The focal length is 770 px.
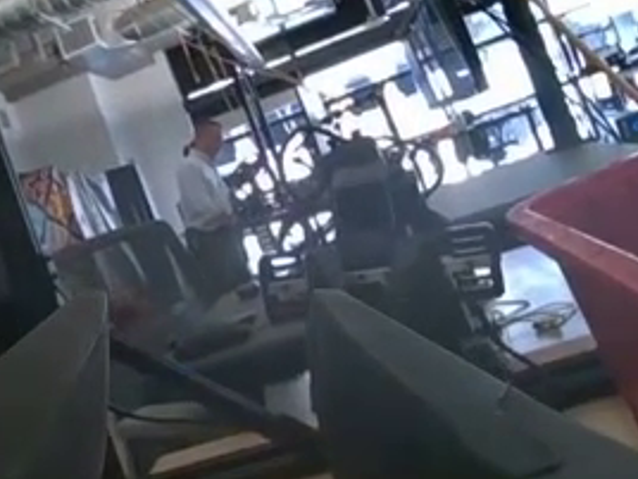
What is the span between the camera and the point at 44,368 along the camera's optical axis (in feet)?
0.251

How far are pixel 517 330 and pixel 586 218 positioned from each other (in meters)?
0.275

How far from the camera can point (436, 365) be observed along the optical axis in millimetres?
87

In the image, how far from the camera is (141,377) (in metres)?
0.805

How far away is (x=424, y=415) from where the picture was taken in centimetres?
7.8

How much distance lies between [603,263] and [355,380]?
35.1 cm

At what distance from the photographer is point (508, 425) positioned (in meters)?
0.074

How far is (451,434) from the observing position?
7.4 cm

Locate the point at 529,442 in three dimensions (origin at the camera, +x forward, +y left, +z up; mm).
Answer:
(71, -17, -17)

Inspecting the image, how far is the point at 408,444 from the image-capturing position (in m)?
0.082

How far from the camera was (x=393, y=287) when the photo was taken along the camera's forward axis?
599 mm

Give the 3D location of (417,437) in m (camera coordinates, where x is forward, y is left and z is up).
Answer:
(0.080, -0.009, -0.019)

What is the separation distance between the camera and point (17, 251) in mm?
772

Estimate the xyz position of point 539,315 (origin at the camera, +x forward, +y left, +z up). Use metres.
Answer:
(0.915, -0.230, -0.080)
